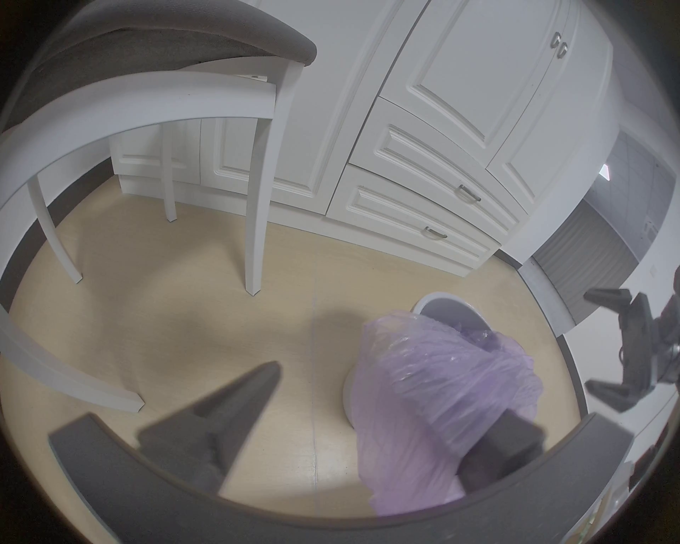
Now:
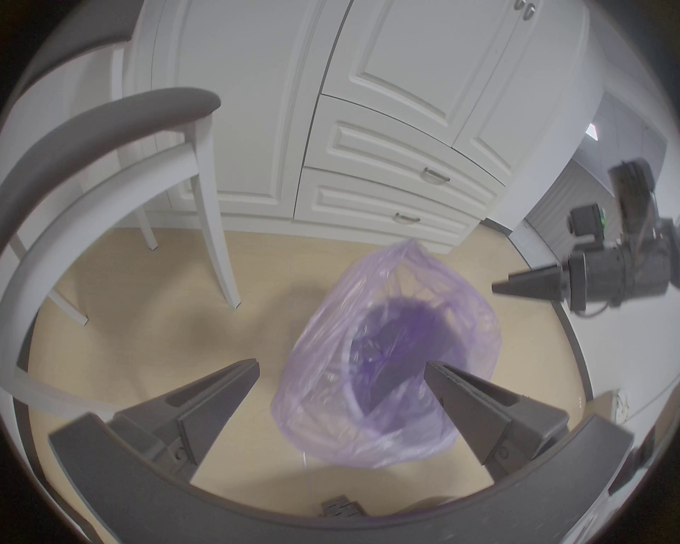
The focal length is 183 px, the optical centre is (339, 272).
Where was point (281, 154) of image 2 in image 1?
[328, 147]
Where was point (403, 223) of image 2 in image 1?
[430, 238]
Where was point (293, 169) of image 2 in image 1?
[337, 165]
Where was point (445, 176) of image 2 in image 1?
[477, 195]
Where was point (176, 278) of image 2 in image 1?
[191, 253]
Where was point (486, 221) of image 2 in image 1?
[499, 252]
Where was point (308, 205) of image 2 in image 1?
[343, 204]
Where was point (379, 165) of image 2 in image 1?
[419, 175]
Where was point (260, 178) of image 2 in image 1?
[301, 167]
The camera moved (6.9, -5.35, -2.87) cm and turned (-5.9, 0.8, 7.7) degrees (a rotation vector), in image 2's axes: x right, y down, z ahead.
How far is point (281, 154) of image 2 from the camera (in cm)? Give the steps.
In image 1: (328, 147)
Lens distortion: too large to triangulate
Depth by eye ≈ 40.3 cm
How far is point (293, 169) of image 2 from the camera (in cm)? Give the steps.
In image 1: (337, 165)
Lens distortion: too large to triangulate
Depth by eye ≈ 44.4 cm
